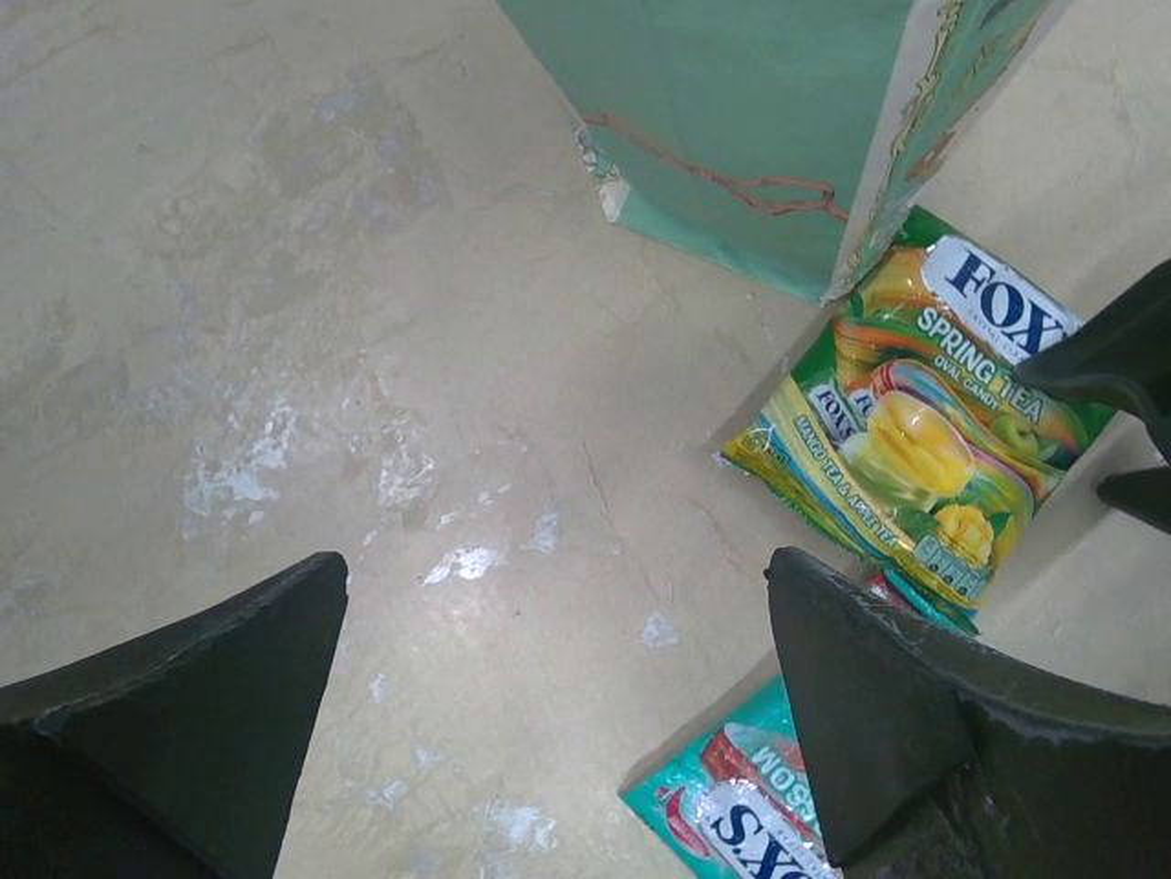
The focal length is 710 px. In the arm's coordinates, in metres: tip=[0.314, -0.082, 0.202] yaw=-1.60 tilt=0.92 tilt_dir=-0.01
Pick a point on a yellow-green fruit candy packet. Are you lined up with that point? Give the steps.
Yellow-green fruit candy packet: at (901, 434)
Going straight down, the gripper lands at: (586, 532)
Error right in the image: about 0.139 m
Error up in the image: about 0.043 m
Image right, in the arm's axes = (cos(yaw), sin(yaw)) = (cos(-1.60), sin(-1.60)) = (-0.029, -1.000)
Image up, in the arm's axes = (-sin(yaw), cos(yaw)) = (1.000, -0.029)
Move = error right * image right + error up * image up = 0.139 * (-0.029, -1.000) + 0.043 * (1.000, -0.029) = (0.039, -0.140) m
Target = tip + move = (0.314, -0.082) + (0.039, -0.140) = (0.353, -0.222) m
Length of the move = sqrt(0.039^2 + (-0.140)^2) = 0.145 m
Lined up (within 0.02 m)? 0.145 >= 0.02, so no
